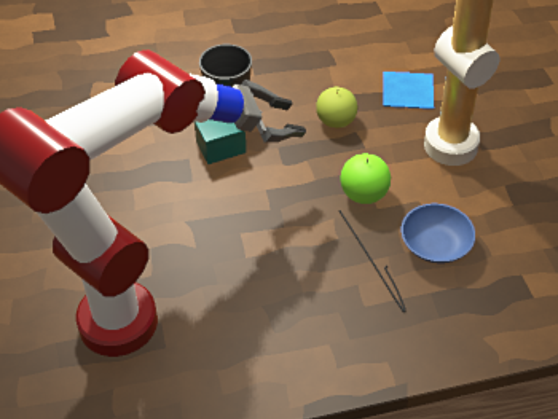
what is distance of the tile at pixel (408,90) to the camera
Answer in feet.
5.2 feet.

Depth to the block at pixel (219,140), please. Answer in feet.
4.8 feet.

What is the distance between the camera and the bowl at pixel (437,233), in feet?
4.6 feet.

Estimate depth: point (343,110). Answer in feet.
4.9 feet.

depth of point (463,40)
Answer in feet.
4.3 feet.

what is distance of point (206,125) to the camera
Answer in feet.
4.9 feet.

